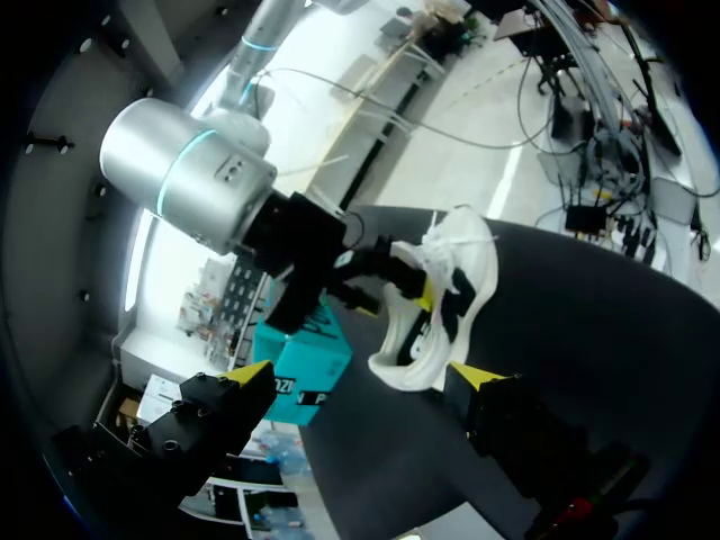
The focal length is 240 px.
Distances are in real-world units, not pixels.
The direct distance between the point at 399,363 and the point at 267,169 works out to 29.1 cm.
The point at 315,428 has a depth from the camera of 53.4 cm.
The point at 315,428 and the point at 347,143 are 333.3 cm apart.
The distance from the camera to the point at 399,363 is 31.9 cm.
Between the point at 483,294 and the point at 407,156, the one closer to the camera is the point at 483,294.
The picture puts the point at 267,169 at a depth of 17.2 cm.
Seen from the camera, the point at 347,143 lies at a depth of 297.3 cm.
